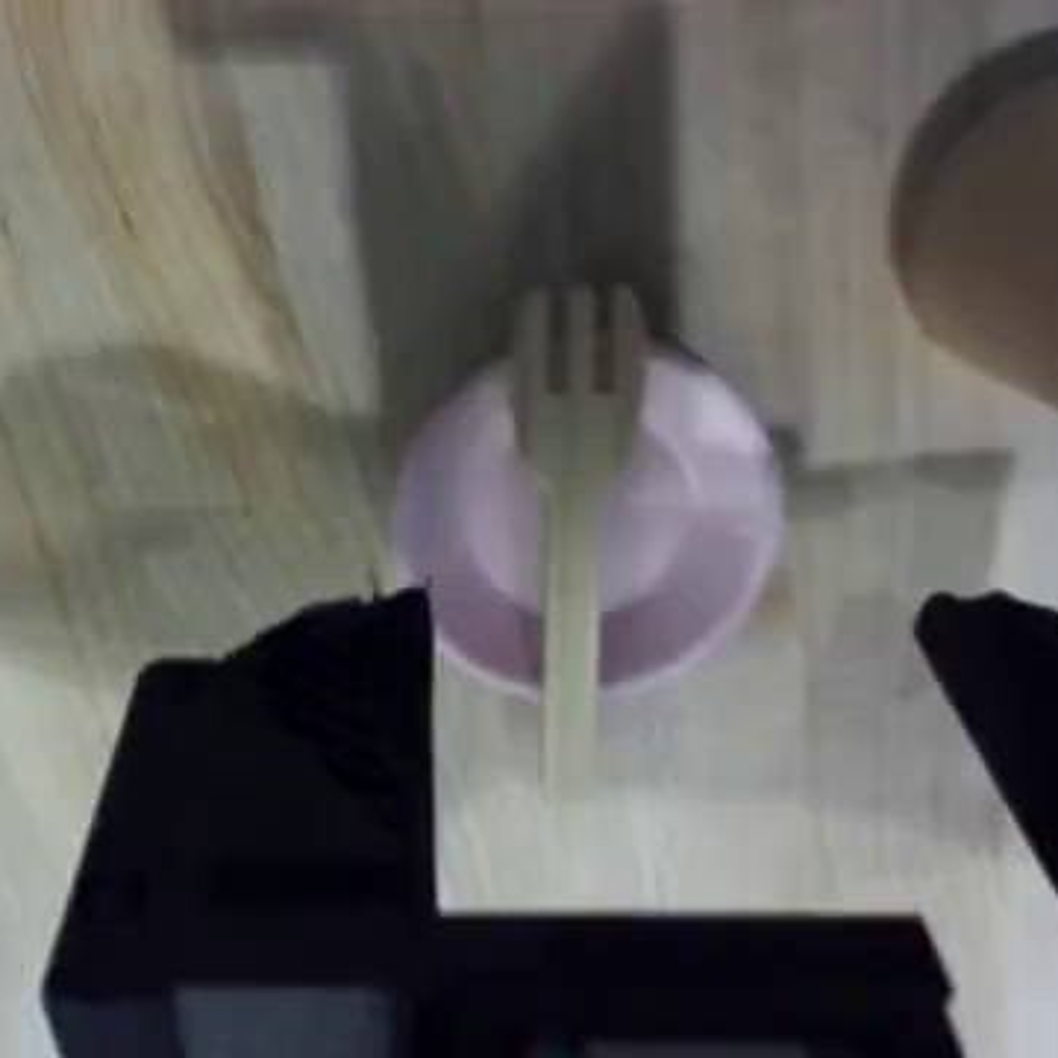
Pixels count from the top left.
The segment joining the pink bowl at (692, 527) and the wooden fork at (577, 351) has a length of 51 millimetres.
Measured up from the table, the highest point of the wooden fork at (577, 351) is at 20 millimetres.
